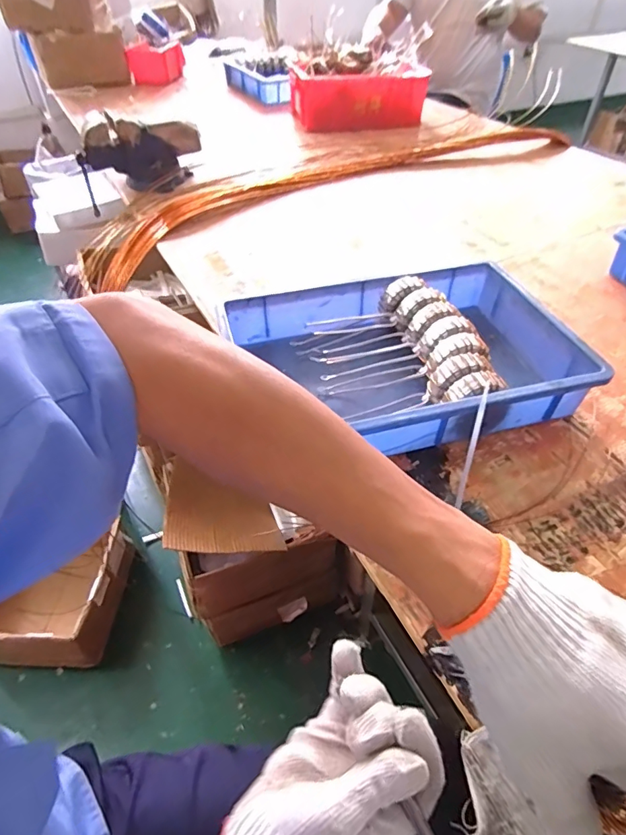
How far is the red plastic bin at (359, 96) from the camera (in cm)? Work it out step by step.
Opposite edges: (290, 99), (424, 100)
True span ≈ 41.8 cm
Span in pixels = √((424 - 290)² + (100 - 99)²) = 134 px
Focal length ≈ 480 px
Depth = focal length × true span / span in pixels = 480 × 41.8 / 134 = 149.7 cm
